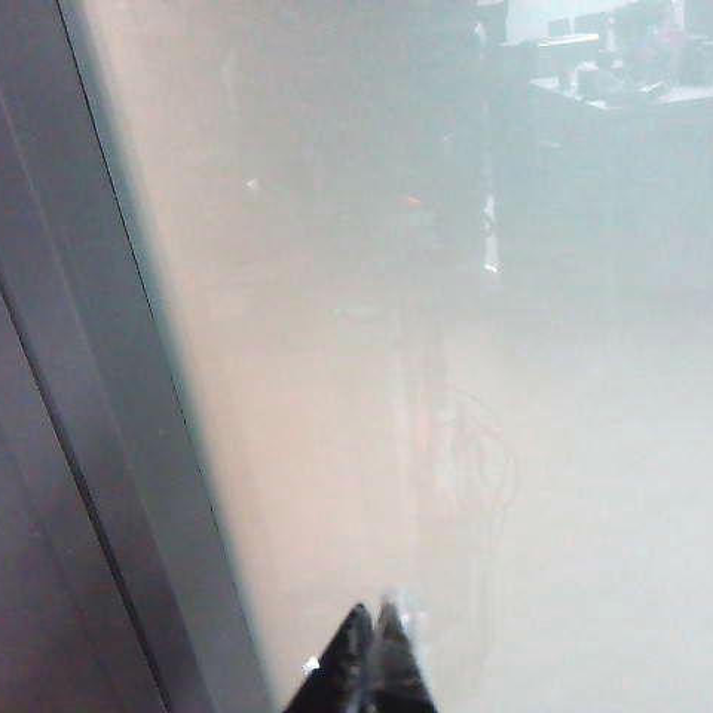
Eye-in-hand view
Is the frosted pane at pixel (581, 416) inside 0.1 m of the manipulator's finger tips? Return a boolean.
false
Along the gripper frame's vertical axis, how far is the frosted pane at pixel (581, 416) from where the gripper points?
0.117 m down
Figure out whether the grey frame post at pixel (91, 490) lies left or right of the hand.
left
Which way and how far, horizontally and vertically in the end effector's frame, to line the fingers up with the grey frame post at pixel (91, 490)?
0.172 m to the left / 0.157 m down
